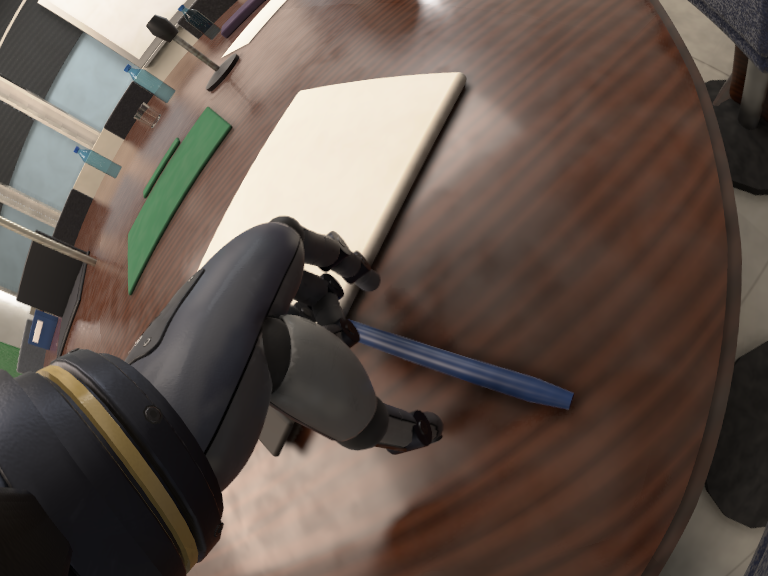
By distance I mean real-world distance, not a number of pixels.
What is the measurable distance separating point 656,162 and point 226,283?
0.218 metres

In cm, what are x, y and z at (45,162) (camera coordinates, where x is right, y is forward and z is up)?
(-366.7, 253.6, 136.0)

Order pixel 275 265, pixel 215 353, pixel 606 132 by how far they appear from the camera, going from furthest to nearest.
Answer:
1. pixel 606 132
2. pixel 275 265
3. pixel 215 353

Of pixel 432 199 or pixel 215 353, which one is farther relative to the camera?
pixel 432 199

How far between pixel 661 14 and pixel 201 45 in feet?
6.754

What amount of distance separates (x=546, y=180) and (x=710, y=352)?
132mm

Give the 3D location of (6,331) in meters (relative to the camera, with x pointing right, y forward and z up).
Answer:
(-4.782, 2.775, -0.551)

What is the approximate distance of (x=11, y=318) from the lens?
2938mm

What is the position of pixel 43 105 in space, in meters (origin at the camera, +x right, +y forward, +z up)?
(-3.496, 2.196, 1.874)

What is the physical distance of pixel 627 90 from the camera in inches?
6.90

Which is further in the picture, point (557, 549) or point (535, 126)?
point (535, 126)

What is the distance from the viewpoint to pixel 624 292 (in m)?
0.151

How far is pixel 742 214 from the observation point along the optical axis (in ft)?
1.983

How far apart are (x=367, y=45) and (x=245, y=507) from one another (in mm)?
496

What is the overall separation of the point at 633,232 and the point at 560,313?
0.059m

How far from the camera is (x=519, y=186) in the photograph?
0.202 metres

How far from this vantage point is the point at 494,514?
15.0 cm

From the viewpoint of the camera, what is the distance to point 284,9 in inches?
27.77

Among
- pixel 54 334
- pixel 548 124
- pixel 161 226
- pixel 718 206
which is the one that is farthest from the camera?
pixel 54 334

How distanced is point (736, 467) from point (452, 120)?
35.05 inches

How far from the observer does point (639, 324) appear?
14.2 centimetres

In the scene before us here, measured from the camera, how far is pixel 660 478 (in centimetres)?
11.3

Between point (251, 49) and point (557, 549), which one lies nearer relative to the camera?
point (557, 549)
